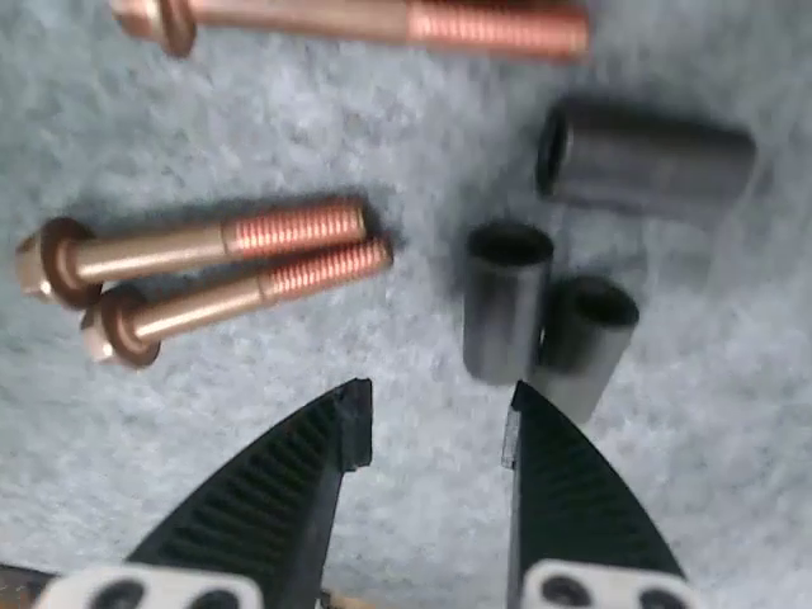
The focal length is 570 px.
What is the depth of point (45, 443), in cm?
18.6
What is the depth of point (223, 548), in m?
0.08
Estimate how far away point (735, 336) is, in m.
0.14
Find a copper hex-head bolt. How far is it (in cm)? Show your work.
Location: (553, 32)
Endpoints: (123, 27), (587, 30)
Span in the image = sqrt((587 - 123)^2 + (30 - 27)^2) = 464 px
True span ≈ 7.4 cm
Distance from the camera = focal length * true span / span in the image = 570 * 7.4 / 464 = 9.1 cm
